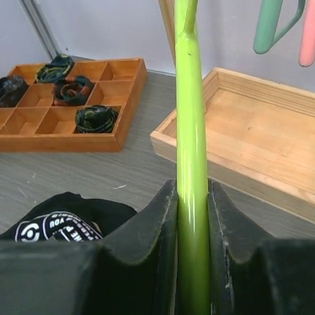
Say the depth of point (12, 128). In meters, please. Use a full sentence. Looking through the camera, point (12, 128) is about 0.747 m away.
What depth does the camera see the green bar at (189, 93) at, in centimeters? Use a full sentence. From where the picture was taken, the green bar at (189, 93) is about 14.0 cm away.
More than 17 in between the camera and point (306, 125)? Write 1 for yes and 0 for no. 1
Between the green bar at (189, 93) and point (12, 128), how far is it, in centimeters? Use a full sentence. A string stretched from point (12, 128) to the green bar at (189, 93) would measure 68.8 cm.
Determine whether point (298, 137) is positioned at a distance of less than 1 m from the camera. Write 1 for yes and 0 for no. 1
